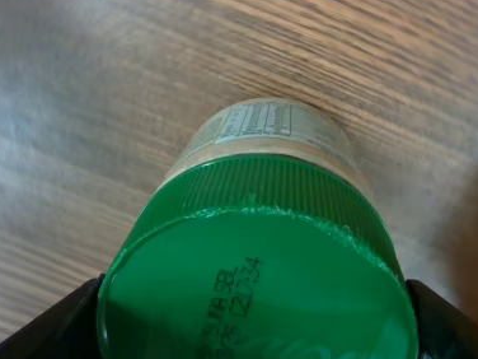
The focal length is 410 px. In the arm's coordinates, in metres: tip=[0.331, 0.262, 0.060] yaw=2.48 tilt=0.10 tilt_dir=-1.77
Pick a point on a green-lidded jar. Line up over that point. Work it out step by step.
Green-lidded jar: pixel (254, 288)
Spot straight below the gripper: (254, 300)
Offset right in the picture ≈ 0.001 m
Offset up in the picture ≈ 0.015 m
Picture right, in the arm's axes = (cos(yaw), sin(yaw)) = (cos(2.48), sin(2.48)) = (-0.789, 0.614)
Picture up, in the arm's axes = (-sin(yaw), cos(yaw)) = (-0.614, -0.789)
Move = offset right × picture right + offset up × picture up = 0.001 × (-0.789, 0.614) + 0.015 × (-0.614, -0.789) = (-0.010, -0.011) m
New position = tip + move = (0.331, 0.262) + (-0.010, -0.011) = (0.321, 0.251) m
Length of the move = √((-0.010)² + (-0.011)²) = 0.015 m
Lined up to begin with (within 0.02 m)? 0.015 < 0.02, so yes
